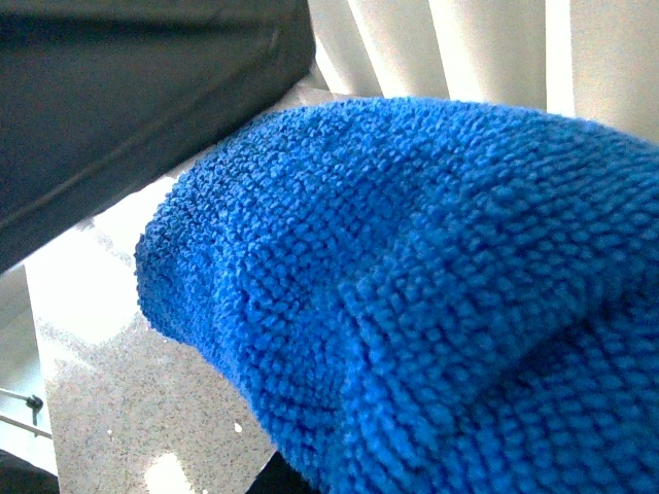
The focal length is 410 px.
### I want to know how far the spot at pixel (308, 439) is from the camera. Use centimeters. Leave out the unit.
6.3

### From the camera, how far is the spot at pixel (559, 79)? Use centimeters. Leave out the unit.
42.2

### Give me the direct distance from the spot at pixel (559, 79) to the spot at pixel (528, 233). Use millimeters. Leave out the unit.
453

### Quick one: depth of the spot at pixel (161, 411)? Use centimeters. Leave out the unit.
45.8

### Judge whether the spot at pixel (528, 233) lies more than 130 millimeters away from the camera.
No.

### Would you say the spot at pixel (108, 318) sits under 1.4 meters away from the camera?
Yes.

